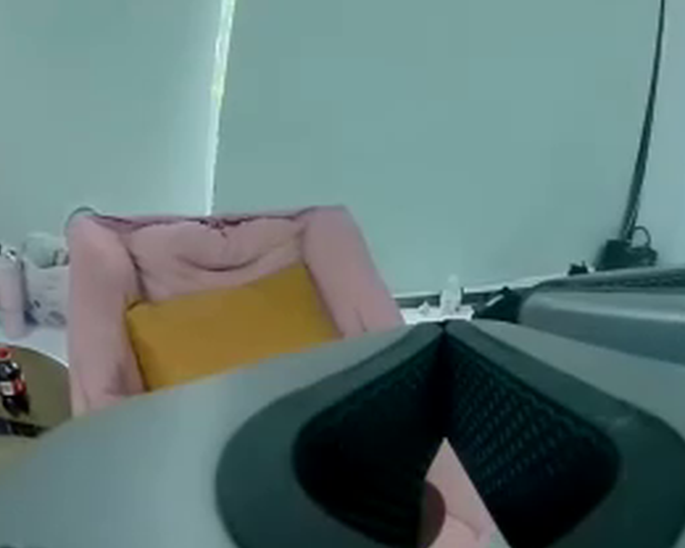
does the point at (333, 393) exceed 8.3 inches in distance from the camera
No
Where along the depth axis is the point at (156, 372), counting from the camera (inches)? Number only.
27.7
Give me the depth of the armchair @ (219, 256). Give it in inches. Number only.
35.2
